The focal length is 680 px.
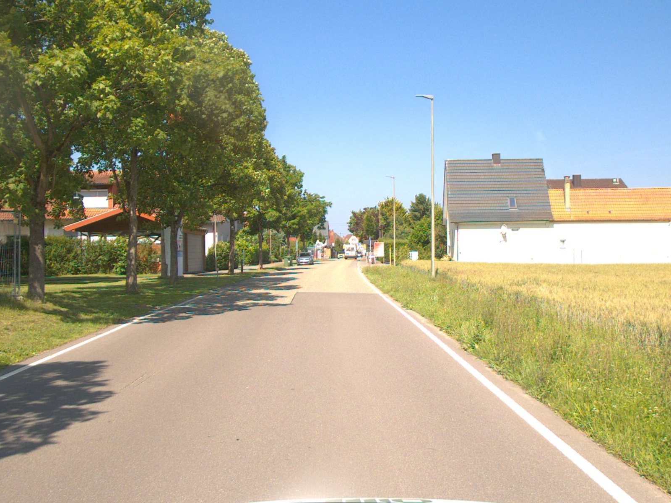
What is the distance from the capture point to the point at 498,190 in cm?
6436

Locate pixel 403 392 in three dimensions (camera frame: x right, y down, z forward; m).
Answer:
(0.73, 1.46, 7.35)

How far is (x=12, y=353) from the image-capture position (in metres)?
10.7

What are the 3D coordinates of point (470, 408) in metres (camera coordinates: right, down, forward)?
(1.31, 1.45, 6.54)

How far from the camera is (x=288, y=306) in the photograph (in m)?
18.3

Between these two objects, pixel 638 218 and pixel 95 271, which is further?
pixel 638 218

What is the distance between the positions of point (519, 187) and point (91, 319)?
54.7 meters

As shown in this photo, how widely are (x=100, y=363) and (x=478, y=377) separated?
5.31 meters

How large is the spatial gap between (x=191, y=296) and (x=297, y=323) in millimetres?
10865

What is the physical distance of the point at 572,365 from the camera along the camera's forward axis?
25.5ft

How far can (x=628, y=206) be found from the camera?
62.9 meters

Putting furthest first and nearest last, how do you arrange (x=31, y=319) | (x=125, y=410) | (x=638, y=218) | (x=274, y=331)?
(x=638, y=218)
(x=31, y=319)
(x=274, y=331)
(x=125, y=410)

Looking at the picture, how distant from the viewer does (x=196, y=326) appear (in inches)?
545

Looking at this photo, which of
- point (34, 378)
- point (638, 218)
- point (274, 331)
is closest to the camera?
point (34, 378)

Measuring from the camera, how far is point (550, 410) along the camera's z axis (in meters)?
6.51

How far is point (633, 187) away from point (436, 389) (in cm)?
6305

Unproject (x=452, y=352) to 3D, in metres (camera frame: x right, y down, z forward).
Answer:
(1.77, 1.45, 10.19)

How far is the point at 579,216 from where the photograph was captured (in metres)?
62.4

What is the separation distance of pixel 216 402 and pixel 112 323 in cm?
855

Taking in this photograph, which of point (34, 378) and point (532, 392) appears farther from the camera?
point (34, 378)

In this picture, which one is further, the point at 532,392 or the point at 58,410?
the point at 532,392

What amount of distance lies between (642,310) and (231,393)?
760cm

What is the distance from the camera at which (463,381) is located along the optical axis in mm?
7963
